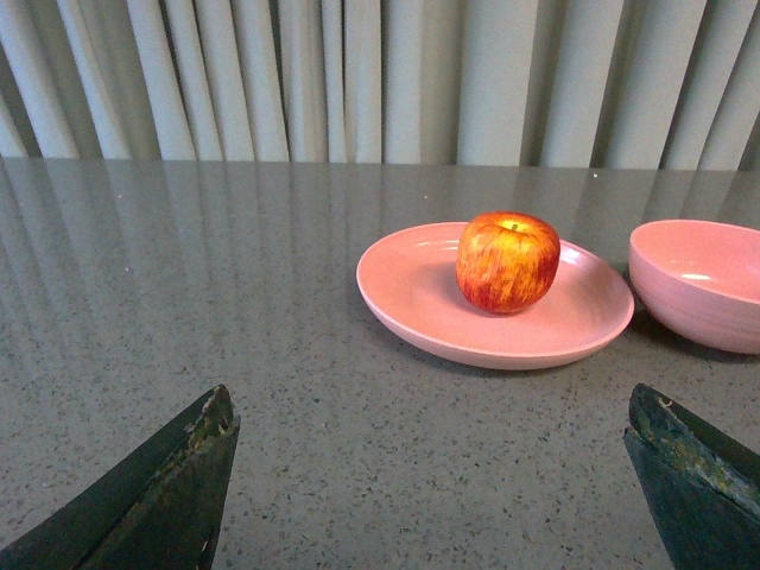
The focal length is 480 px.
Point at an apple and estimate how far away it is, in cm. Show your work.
Position in the image: (507, 263)
Edge pixels: (501, 312), (514, 212)
Size in pixels = sqrt((514 - 501)**2 + (312 - 212)**2) = 101 px
Physical size ~ 6.9 cm
Distance from the camera = focal length * physical size / size in pixels = 480 * 6.9 / 101 = 32.8 cm
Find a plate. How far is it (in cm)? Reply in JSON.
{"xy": [410, 286], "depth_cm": 36.9}
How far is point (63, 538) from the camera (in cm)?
6.1
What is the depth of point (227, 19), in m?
0.611
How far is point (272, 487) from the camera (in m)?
0.216
